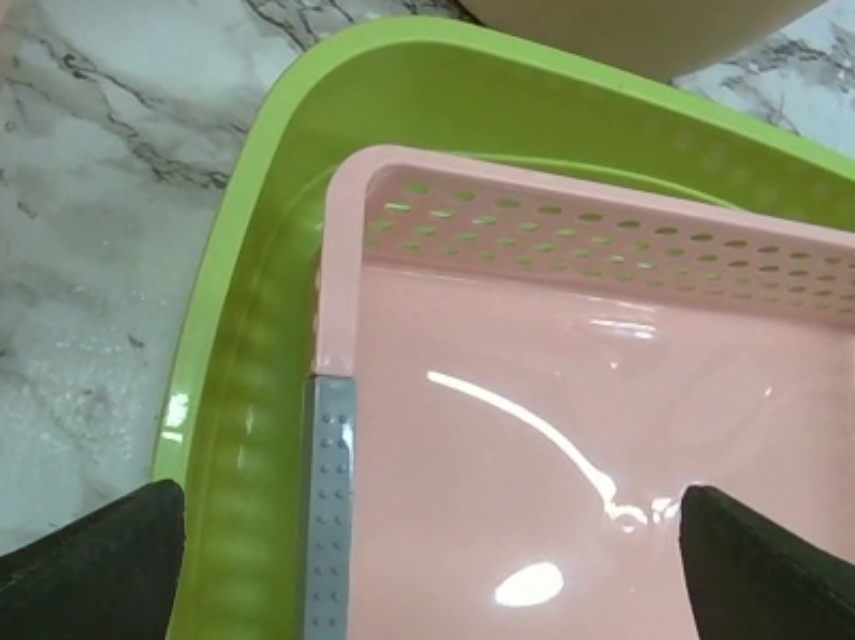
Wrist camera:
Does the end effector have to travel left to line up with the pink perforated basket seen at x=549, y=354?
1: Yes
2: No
2
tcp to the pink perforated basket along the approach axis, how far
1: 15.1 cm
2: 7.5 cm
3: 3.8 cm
1
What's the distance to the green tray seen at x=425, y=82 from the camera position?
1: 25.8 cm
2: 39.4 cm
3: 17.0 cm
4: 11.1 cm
1
